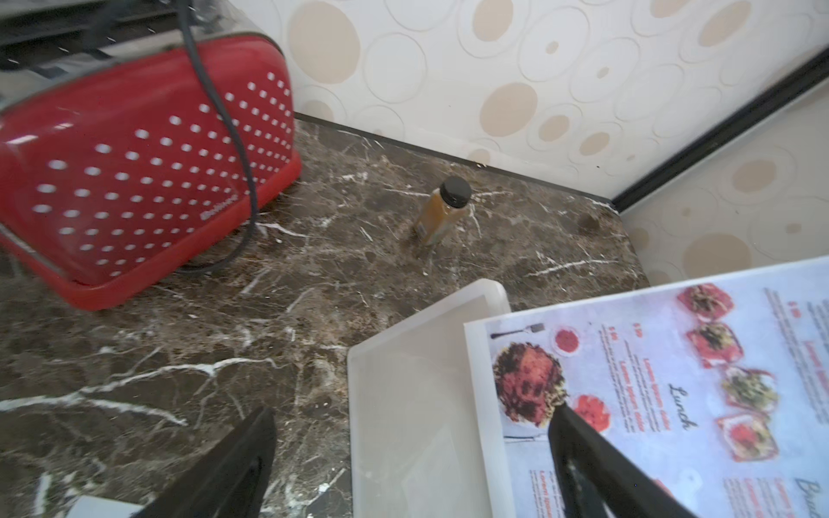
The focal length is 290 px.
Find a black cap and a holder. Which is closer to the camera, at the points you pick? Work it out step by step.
Black cap: pixel (456, 192), depth ~ 38.1 cm
Holder: pixel (427, 322), depth ~ 24.1 cm
Comparison: 24.1 < 38.1
Closer: holder
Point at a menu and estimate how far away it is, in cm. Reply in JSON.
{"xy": [672, 381], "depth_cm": 13.1}
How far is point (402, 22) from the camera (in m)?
0.418
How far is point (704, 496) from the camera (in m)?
0.123
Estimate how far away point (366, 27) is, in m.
0.421
